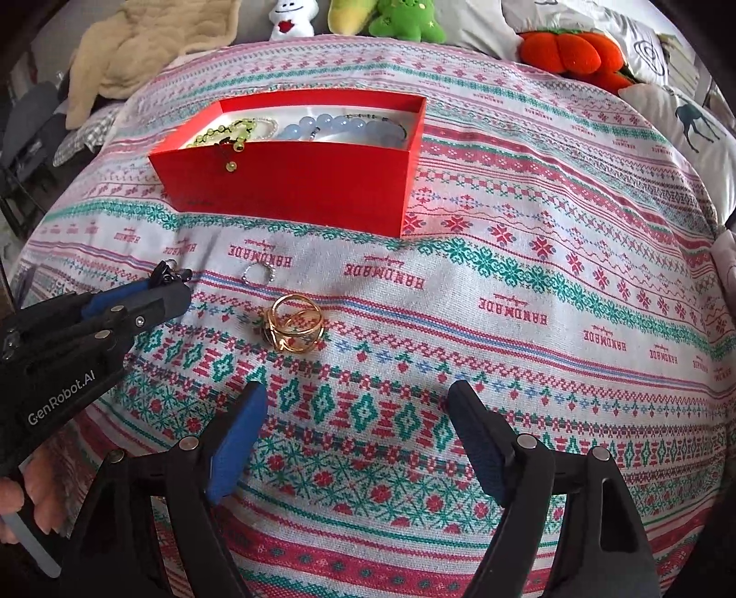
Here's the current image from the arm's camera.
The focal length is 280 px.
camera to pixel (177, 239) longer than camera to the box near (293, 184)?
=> Yes.
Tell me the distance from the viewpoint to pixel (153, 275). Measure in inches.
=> 5 in.
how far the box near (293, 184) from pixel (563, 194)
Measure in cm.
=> 21 cm.
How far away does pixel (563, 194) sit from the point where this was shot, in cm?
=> 17 cm.
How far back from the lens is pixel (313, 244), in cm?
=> 15 cm.
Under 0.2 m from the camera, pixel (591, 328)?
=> Yes.
